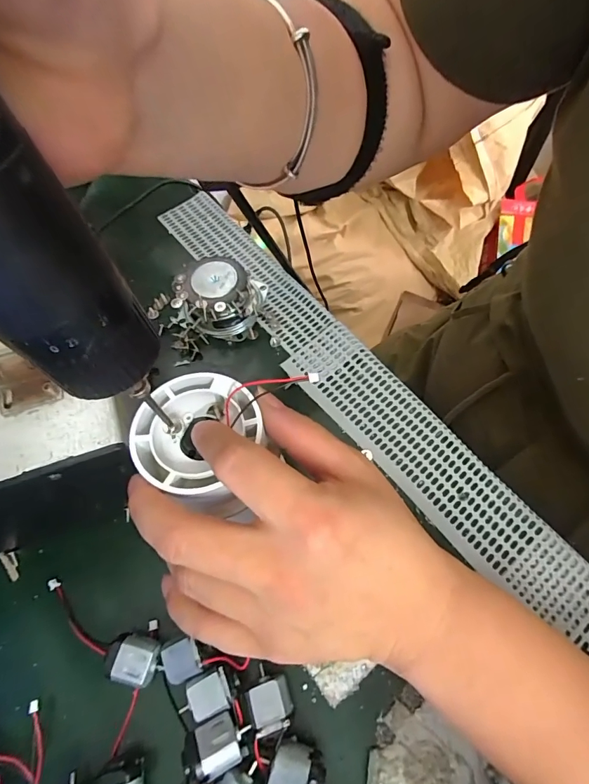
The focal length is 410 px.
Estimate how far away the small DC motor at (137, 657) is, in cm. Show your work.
Endpoints: (134, 633), (134, 689)
Actual span: about 2.7 cm
Apparent span = 689 - 633 = 56 px
Distance from the camera = focal length * actual span / apparent span = 410 * 2.7 / 56 = 19.8 cm
